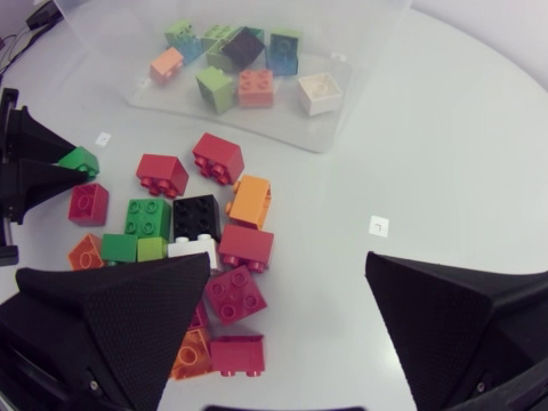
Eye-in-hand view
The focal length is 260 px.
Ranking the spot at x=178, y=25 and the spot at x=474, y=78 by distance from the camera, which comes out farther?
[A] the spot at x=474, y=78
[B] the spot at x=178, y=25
A
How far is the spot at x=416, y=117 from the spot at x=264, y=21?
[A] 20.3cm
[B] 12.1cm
A
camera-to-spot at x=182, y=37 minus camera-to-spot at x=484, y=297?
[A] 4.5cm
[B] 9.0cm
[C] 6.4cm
B
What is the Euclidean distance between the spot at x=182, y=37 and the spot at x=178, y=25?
1.0cm
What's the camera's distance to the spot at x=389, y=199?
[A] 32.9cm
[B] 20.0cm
B
